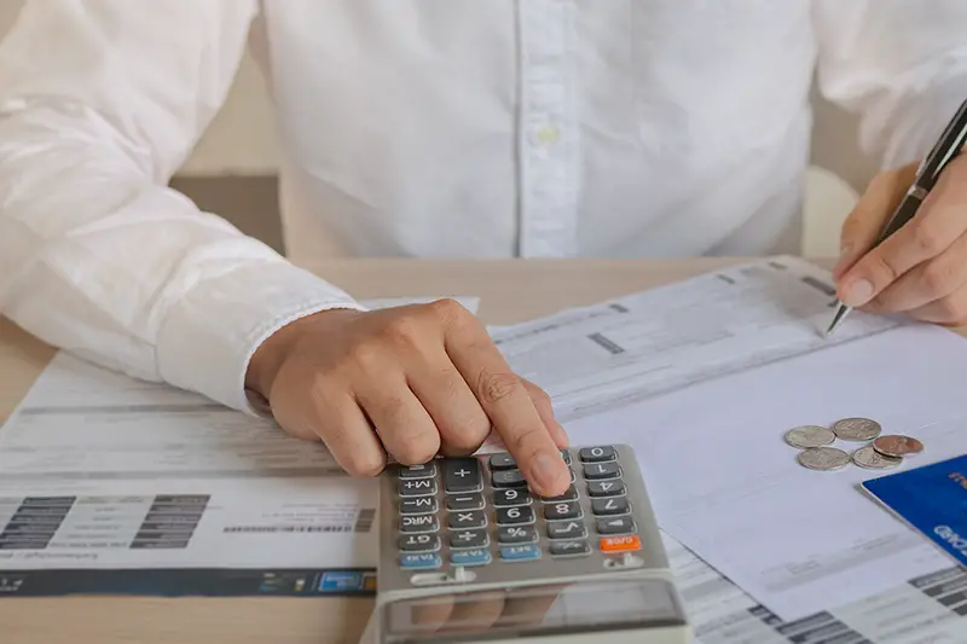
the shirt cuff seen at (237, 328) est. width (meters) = 0.083
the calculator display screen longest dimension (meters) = 0.125
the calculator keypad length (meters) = 0.108
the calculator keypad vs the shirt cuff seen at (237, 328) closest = calculator keypad
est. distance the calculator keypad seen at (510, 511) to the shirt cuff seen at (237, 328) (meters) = 0.240
